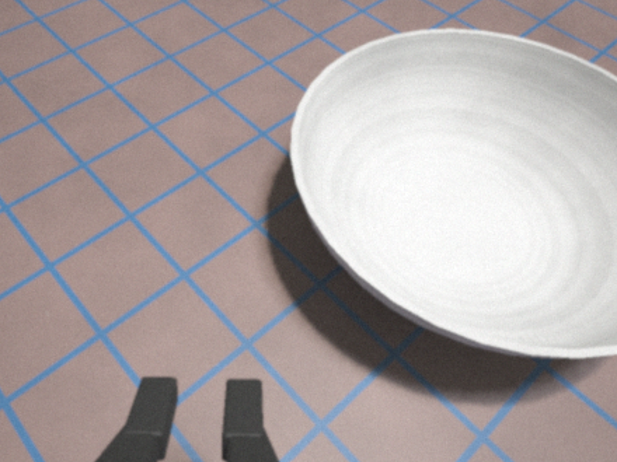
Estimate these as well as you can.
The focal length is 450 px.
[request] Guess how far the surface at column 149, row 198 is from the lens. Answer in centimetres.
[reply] Depth: 24.1 centimetres.
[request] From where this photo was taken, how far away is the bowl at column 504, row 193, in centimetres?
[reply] That's 26.7 centimetres.
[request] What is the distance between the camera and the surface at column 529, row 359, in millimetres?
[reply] About 216 millimetres from the camera.
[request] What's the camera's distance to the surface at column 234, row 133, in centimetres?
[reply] Around 27.6 centimetres.
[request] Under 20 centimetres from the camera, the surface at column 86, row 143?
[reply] no
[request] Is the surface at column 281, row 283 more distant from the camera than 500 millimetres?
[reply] no
